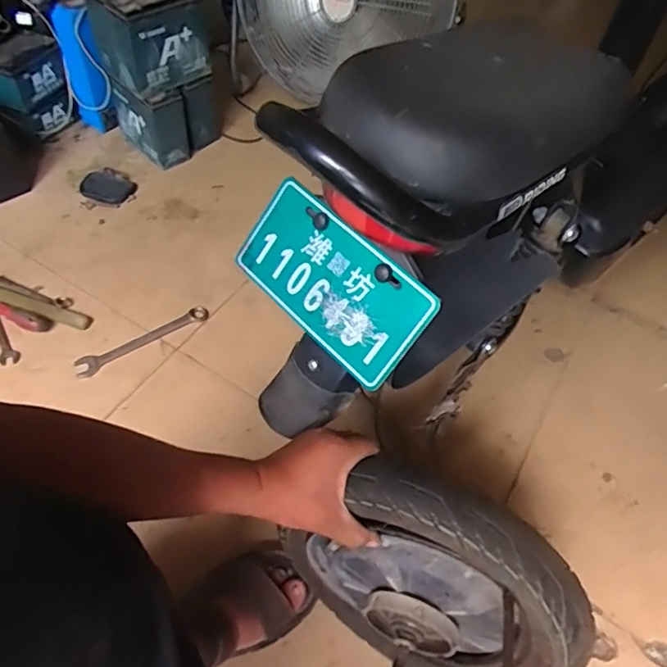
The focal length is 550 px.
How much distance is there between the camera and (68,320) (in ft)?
3.272

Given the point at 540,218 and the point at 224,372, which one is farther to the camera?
the point at 224,372

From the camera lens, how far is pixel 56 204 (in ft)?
3.830

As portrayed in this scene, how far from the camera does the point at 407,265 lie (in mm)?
441

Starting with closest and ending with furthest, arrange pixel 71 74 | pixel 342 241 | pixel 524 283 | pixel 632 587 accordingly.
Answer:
pixel 342 241
pixel 524 283
pixel 632 587
pixel 71 74

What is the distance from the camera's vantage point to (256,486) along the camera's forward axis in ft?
1.659

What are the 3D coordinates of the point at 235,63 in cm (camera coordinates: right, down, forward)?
(-26.5, -73.2, 150.0)

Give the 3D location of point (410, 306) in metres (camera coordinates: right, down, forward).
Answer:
(0.060, -0.021, 0.436)

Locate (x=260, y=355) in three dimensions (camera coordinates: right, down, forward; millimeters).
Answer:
(-129, 39, 982)

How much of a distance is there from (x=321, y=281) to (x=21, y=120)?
1.079m

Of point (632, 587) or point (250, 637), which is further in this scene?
point (632, 587)

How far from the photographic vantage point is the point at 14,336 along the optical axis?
960 mm

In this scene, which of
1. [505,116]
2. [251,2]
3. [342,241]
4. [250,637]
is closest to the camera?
[505,116]

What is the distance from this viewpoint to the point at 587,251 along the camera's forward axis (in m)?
0.763

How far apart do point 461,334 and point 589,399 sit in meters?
0.605

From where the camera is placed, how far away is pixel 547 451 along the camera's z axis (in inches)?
36.73

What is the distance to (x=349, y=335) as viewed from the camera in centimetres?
46.3

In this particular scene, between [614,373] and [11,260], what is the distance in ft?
3.880

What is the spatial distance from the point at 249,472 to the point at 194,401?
0.442 meters

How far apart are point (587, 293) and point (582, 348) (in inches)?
5.92

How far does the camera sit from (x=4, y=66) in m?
1.148

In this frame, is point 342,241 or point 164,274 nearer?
point 342,241

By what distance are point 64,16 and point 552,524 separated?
4.452ft
